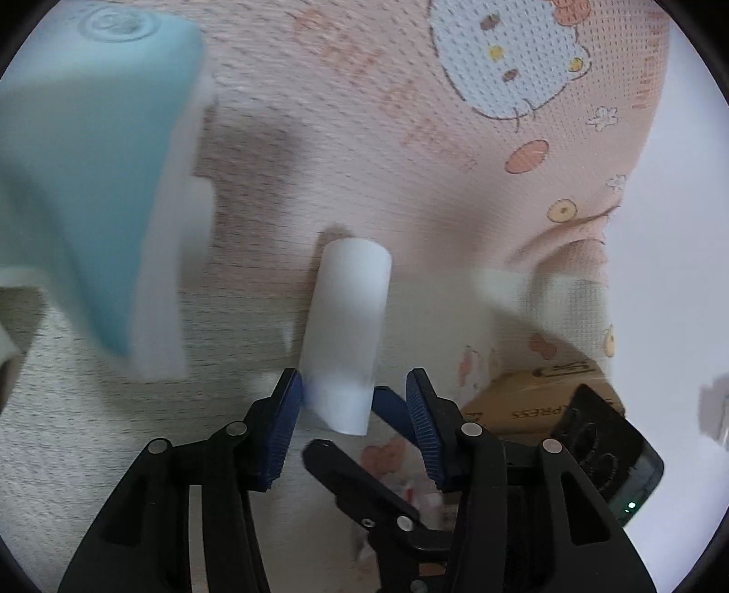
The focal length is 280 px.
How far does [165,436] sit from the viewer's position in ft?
0.27

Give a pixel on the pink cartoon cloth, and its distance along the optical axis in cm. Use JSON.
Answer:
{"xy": [410, 183], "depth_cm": 19.2}

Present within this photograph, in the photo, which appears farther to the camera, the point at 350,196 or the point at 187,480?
the point at 350,196

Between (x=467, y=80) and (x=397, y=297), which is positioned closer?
(x=467, y=80)

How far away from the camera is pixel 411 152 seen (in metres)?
0.17

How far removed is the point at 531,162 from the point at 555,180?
0.08m

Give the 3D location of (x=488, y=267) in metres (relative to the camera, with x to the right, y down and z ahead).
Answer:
(0.197, -0.047, 0.418)

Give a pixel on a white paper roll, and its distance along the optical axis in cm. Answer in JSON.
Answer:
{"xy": [351, 333], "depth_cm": 13.5}

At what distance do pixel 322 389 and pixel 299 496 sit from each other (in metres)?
0.07

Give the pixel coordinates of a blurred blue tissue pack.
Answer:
(91, 183)

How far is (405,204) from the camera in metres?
0.21

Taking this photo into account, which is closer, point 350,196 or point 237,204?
point 237,204

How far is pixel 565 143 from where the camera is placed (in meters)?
0.22

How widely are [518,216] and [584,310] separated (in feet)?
0.71

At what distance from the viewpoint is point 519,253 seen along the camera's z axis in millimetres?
428

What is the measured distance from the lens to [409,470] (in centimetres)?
20.9

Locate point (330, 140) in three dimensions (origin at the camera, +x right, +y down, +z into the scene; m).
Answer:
(-0.017, -0.080, 0.128)

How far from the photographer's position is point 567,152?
9.11 inches

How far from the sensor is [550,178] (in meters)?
0.27

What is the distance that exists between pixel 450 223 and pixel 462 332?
0.446 ft
